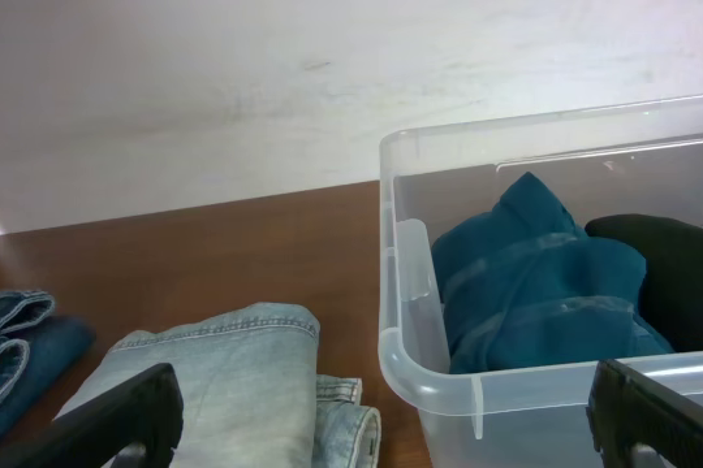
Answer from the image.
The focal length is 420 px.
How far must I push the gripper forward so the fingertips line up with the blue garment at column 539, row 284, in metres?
The blue garment at column 539, row 284: 0.159 metres.

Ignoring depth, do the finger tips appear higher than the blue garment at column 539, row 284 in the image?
No.

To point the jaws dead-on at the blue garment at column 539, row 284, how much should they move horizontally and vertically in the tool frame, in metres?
Move 0.097 metres to the right and 0.075 metres down.

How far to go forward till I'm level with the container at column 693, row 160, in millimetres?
About 294 millimetres along the axis.

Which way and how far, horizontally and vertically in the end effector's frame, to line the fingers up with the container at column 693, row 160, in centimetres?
Aligning the claw with the container at column 693, row 160 in the gripper frame takes 27.0 centimetres to the right and 3.2 centimetres down.

